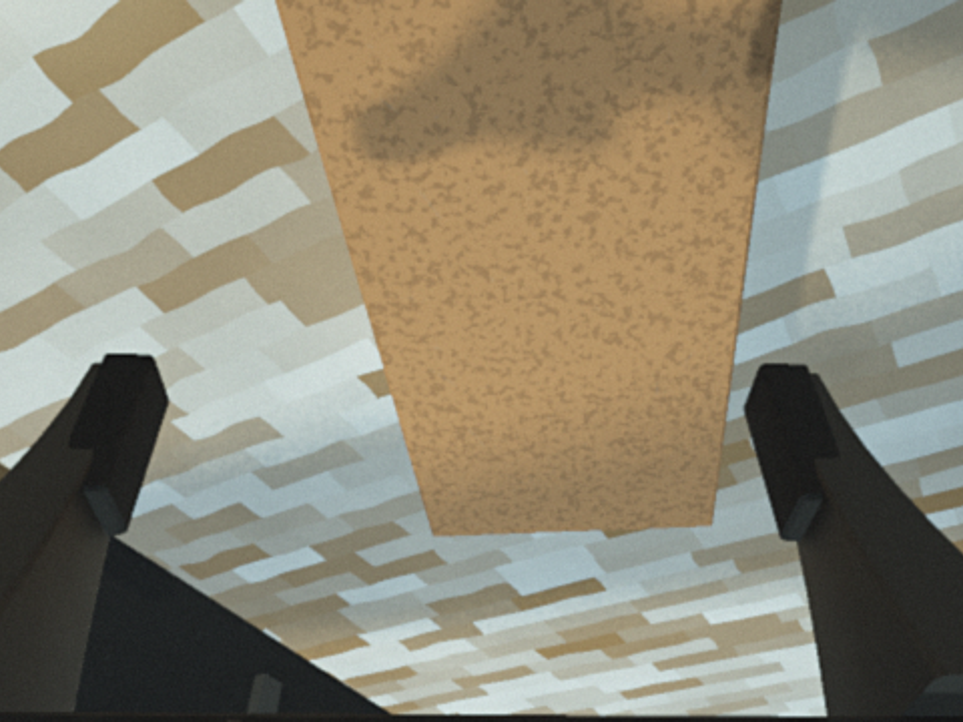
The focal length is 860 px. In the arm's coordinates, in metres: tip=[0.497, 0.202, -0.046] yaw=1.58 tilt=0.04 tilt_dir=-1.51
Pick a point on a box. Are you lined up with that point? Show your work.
Box: at (546, 239)
Where the gripper would land: (471, 200)
Offset right in the picture ≈ 0.013 m
Offset up in the picture ≈ -0.007 m
Picture right, in the arm's axes = (cos(yaw), sin(yaw)) = (cos(1.58), sin(1.58)) = (-0.009, 1.000)
Picture up, in the arm's axes = (-sin(yaw), cos(yaw)) = (-1.000, -0.009)
Move = offset right × picture right + offset up × picture up = 0.013 × (-0.009, 1.000) + (-0.007) × (-1.000, -0.009) = (0.007, 0.013) m
Goal = tip + move = (0.497, 0.202) + (0.007, 0.013) = (0.504, 0.215) m
Distance to move = √(0.007² + 0.013²) = 0.015 m
Lined up (within 0.02 m)? 0.015 < 0.02, so yes
